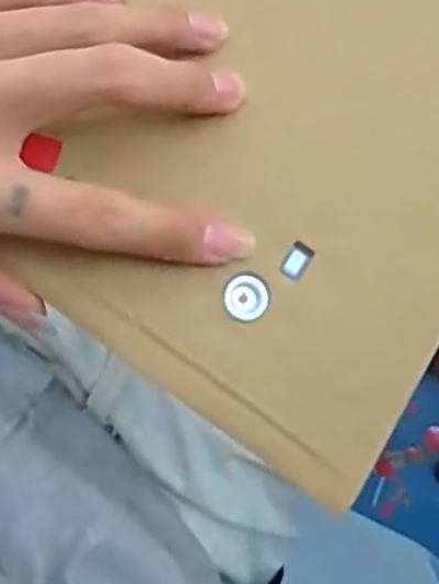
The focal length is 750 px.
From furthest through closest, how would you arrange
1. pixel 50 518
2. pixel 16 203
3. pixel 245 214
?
pixel 50 518 > pixel 245 214 > pixel 16 203

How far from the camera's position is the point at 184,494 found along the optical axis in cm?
43.7

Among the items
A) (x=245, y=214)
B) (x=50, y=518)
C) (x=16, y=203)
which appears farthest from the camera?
(x=50, y=518)

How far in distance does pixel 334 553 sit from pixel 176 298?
0.884 meters

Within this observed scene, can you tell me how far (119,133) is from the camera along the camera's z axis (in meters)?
0.226

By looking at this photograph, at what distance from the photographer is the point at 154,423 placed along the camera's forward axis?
44.1cm

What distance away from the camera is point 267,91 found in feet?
0.763

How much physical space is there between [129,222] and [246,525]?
0.295 metres

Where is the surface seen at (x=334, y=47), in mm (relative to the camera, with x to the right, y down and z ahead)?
(39, -81, 239)

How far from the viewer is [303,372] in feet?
0.743

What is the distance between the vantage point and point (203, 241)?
21.5 centimetres

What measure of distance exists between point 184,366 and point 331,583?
885 millimetres

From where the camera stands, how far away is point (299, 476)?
0.730 feet

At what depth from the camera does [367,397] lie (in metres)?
0.228

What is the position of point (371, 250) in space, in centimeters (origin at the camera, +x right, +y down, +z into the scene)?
(4.6, -1.4, 23.1)

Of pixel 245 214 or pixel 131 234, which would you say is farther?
pixel 245 214

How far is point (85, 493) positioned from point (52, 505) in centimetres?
1.8

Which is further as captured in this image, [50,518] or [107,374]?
[107,374]

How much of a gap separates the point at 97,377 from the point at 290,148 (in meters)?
0.240

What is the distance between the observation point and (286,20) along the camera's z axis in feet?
0.775

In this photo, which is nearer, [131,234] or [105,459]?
[131,234]

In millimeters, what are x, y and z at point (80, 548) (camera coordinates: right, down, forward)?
(-70, 123, 403)

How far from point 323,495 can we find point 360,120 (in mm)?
111
